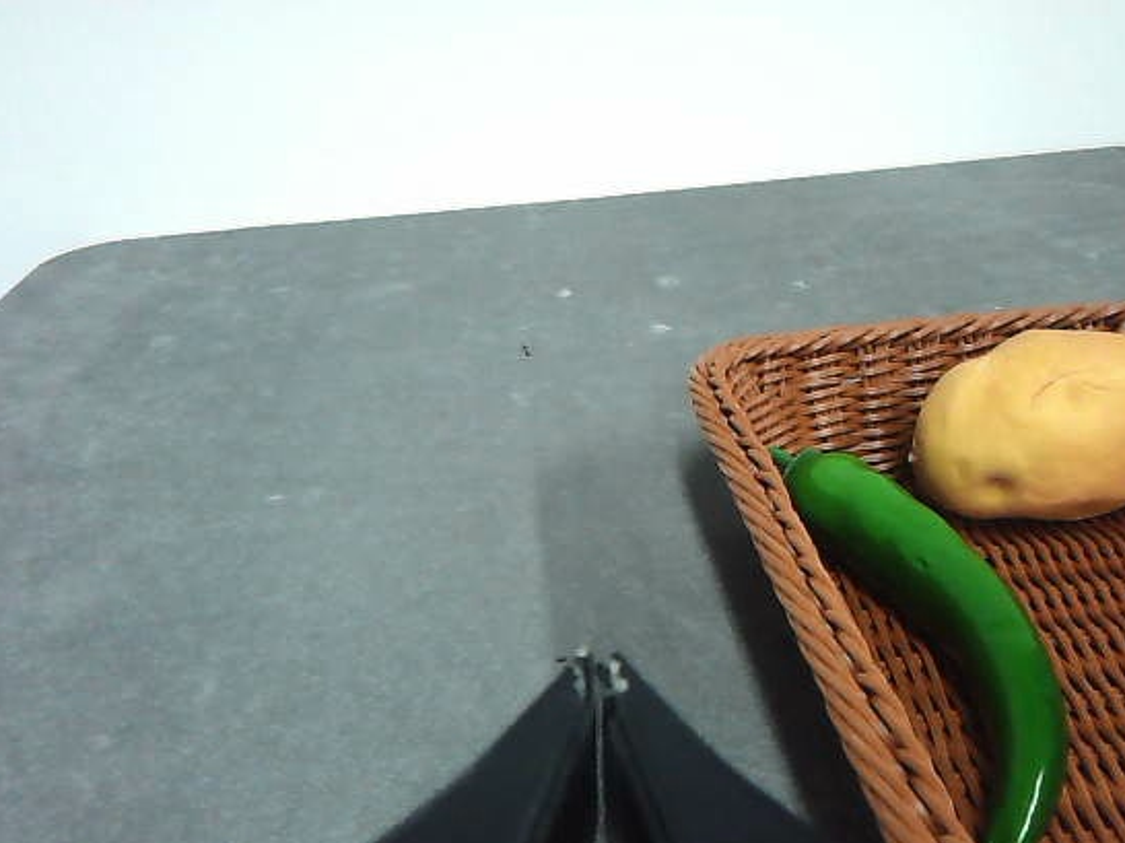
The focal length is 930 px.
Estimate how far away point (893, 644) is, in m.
0.282
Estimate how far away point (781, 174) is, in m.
0.709
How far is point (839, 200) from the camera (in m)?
0.664
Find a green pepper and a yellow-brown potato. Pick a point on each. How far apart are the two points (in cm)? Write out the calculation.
Green pepper: at (864, 520), depth ≈ 29.2 cm
Yellow-brown potato: at (1047, 427), depth ≈ 29.2 cm
Gap in the image plane ≈ 6.4 cm
Depth gap = 29.2 − 29.2 = 0.0 cm
Total distance = √(gap in the image plane² + depth gap²) = √(6.4² + 0.0²) = 6.4 cm
